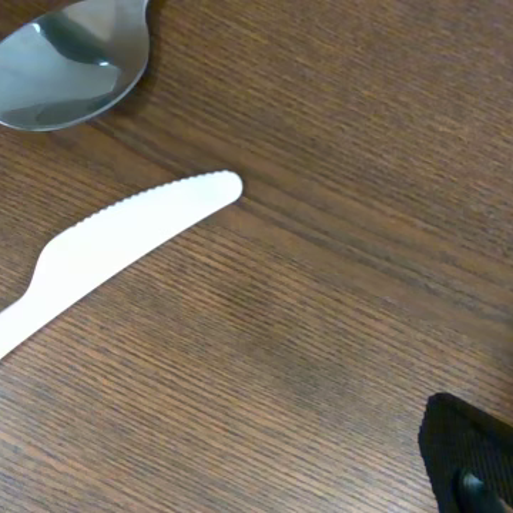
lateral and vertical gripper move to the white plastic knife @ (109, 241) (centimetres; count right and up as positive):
(-3, 1)
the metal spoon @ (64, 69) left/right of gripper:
left
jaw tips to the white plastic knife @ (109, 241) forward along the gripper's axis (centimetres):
8
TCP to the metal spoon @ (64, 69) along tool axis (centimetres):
10
